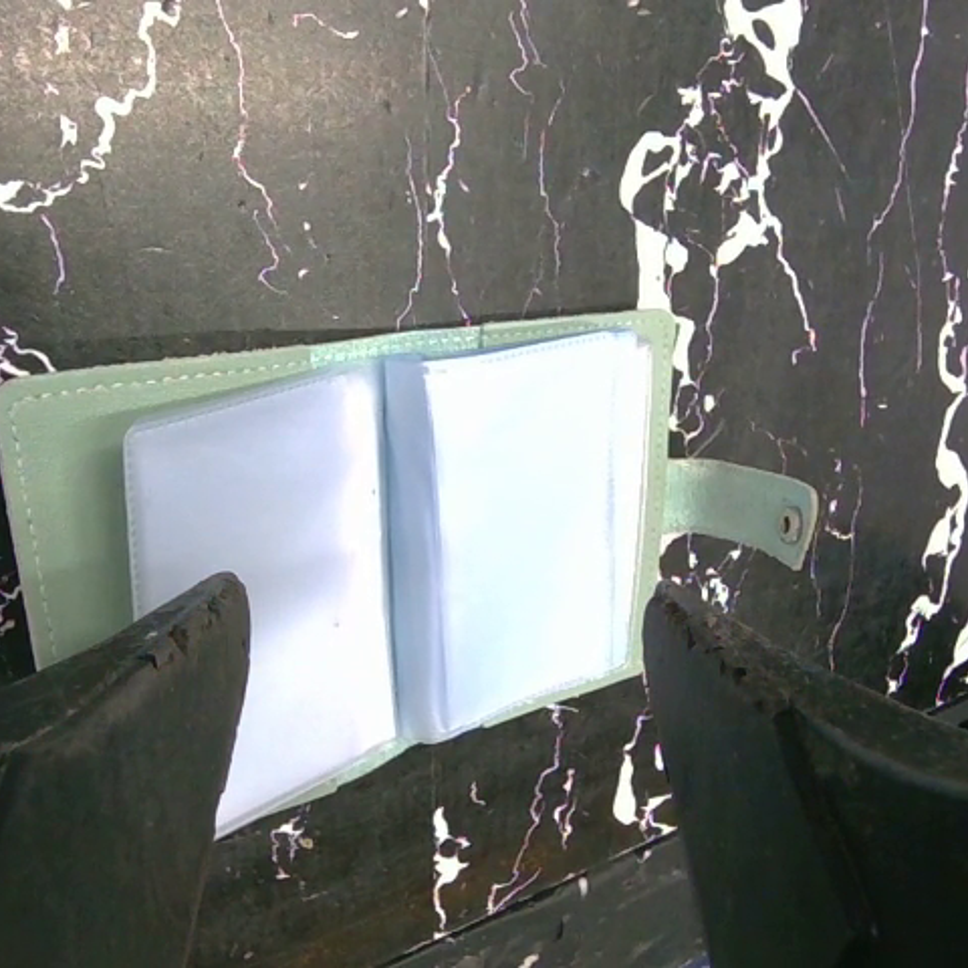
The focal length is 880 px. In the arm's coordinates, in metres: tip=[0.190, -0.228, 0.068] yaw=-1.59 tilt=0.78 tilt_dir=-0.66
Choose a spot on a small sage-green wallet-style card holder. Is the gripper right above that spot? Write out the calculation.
Small sage-green wallet-style card holder: pixel (426, 482)
Spot straight below the gripper: (342, 527)
Gap right in the picture: about 0.020 m
Gap up in the picture: about 0.006 m
Picture right, in the arm's axes = (cos(yaw), sin(yaw)) = (cos(-1.59), sin(-1.59)) = (-0.019, -1.000)
Picture up, in the arm's axes = (-sin(yaw), cos(yaw)) = (1.000, -0.019)
Move = gap right * picture right + gap up * picture up = 0.020 * (-0.019, -1.000) + 0.006 * (1.000, -0.019) = (0.006, -0.020) m
Target = tip + move = (0.190, -0.228) + (0.006, -0.020) = (0.196, -0.248) m
Distance to move = sqrt(0.006^2 + (-0.020)^2) = 0.021 m
Lined up (within 0.02 m)? 0.021 >= 0.02, so no
